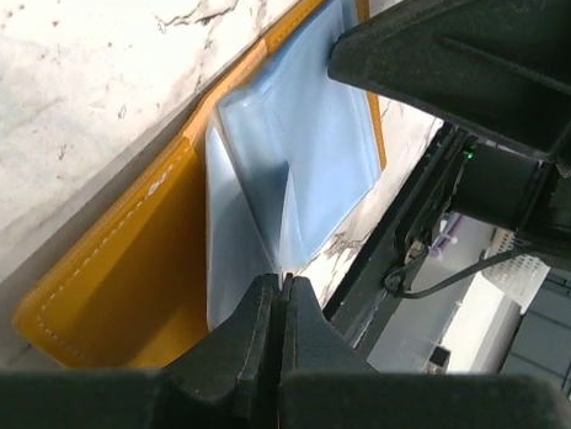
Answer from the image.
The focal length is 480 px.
Need depth of the spot at pixel (501, 168) from the camera. (Unit: centimetres) Leave out the unit. 37.3
ok so the spot at pixel (49, 249) and the spot at pixel (467, 11), which one is further away from the camera in this shot spot at pixel (467, 11)
How far away from the viewer does the spot at pixel (80, 374) sit? (Unit: centimetres) Leave out the unit. 3.5
Tell me the distance from the camera to the spot at pixel (539, 122). (Unit: centimetres) Leave out the unit. 15.9
Work out how far the spot at pixel (539, 122) is from the spot at pixel (467, 11). (Unit: centimetres) Leave out the unit. 4.5
Find the depth of the spot at pixel (239, 207). (Unit: centimetres) Leave out the unit. 15.4
What distance is the spot at pixel (206, 98) from the camera at? (Unit: centimetres) Leave out the unit. 13.2
